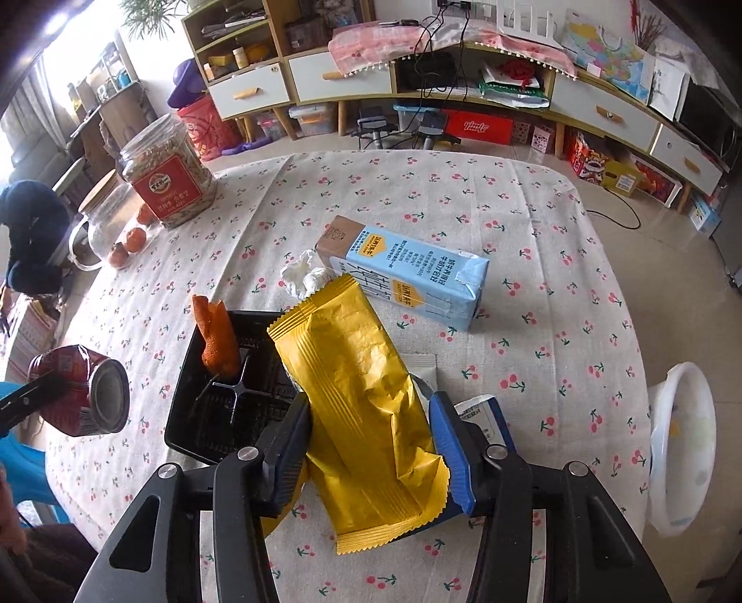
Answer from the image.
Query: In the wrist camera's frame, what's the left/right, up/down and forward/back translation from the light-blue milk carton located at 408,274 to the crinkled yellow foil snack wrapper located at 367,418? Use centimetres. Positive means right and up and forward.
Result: (-2.4, -6.8, -6.3)
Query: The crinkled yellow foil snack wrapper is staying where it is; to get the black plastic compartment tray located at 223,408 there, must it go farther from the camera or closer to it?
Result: closer
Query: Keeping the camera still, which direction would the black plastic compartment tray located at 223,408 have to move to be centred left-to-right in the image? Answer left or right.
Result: right
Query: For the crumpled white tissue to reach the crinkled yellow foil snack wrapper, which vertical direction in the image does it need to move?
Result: down
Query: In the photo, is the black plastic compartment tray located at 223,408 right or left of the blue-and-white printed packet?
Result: left
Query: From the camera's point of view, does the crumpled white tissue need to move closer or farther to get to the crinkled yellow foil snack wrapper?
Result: closer
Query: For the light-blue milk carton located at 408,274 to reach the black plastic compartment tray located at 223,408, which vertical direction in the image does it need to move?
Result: down
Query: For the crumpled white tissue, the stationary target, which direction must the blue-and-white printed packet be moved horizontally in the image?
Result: left
